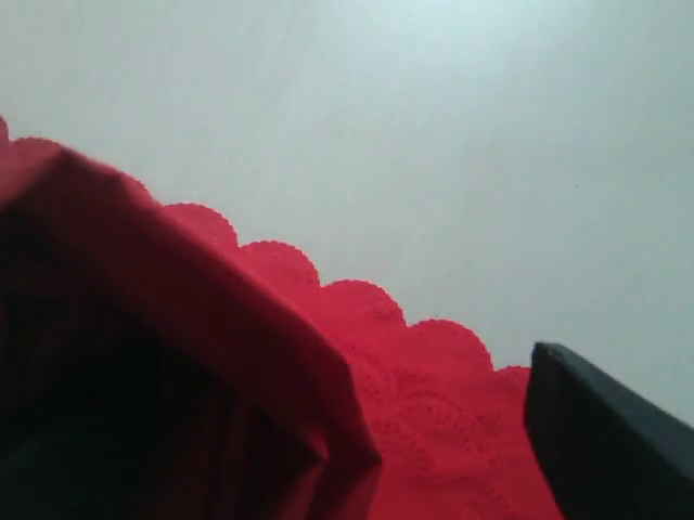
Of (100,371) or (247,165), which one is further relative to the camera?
(247,165)

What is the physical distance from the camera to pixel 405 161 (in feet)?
0.767

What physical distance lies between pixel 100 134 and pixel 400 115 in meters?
0.129

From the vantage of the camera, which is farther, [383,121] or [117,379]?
[383,121]

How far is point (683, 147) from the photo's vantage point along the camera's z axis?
249mm

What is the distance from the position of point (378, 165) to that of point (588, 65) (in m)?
0.117

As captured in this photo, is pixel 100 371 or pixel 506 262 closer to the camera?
pixel 100 371

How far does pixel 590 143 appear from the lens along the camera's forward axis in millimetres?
245

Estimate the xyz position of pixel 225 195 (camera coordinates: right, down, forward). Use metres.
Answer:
(-0.050, -0.017, 0.221)

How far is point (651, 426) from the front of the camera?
3.25 inches

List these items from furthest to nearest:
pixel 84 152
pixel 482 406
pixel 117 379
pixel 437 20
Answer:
pixel 437 20, pixel 84 152, pixel 482 406, pixel 117 379

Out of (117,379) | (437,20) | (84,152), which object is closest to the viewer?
(117,379)

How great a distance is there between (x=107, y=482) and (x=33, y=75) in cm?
20.2

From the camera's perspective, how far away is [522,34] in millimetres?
260

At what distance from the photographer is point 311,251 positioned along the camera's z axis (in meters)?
0.217

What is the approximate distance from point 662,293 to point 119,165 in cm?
23.2

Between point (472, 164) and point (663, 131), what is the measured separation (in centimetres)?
9.4

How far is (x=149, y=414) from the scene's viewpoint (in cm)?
11.0

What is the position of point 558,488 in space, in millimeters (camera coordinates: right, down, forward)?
(41, 49, 104)

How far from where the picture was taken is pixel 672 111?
0.255m

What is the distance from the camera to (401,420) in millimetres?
197

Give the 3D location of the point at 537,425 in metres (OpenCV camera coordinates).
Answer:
(0.040, 0.040, 0.113)

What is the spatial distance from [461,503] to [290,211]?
127mm
